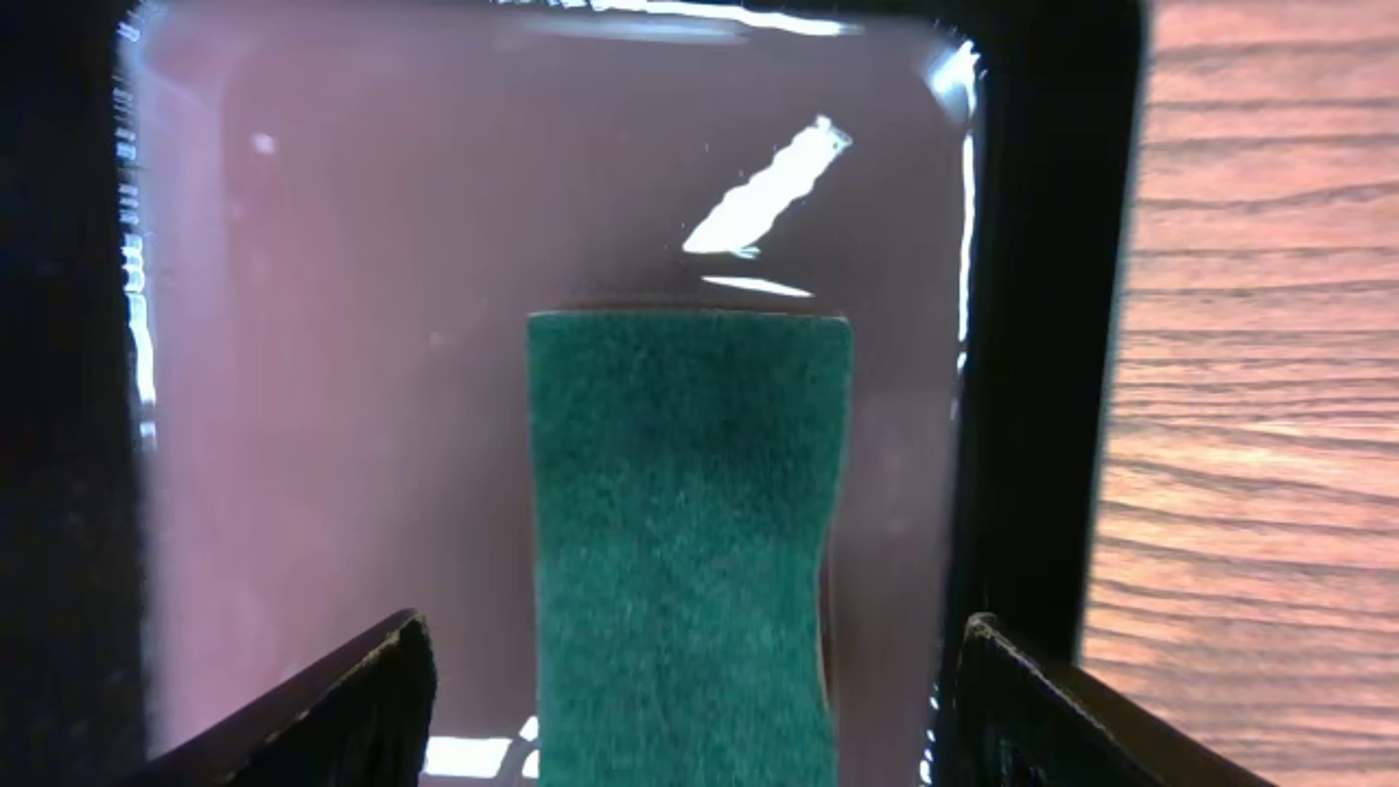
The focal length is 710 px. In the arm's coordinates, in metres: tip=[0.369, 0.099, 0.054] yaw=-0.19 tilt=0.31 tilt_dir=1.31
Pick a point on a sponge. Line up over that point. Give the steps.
Sponge: at (687, 401)
Going straight down, the gripper lands at: (689, 572)
Offset right in the image ≈ -0.001 m
Offset up in the image ≈ 0.029 m
Image right, in the arm's axes = (cos(yaw), sin(yaw)) = (cos(-0.19), sin(-0.19)) = (0.982, -0.189)
Image up, in the arm's axes = (-sin(yaw), cos(yaw)) = (0.189, 0.982)
Move = offset right × image right + offset up × image up = -0.001 × (0.982, -0.189) + 0.029 × (0.189, 0.982) = (0.004, 0.029) m
Target = tip + move = (0.369, 0.099) + (0.004, 0.029) = (0.373, 0.128) m
Length of the move = √(0.004² + 0.029²) = 0.029 m
Lined up already (within 0.02 m)? 0.029 ≥ 0.02, so no
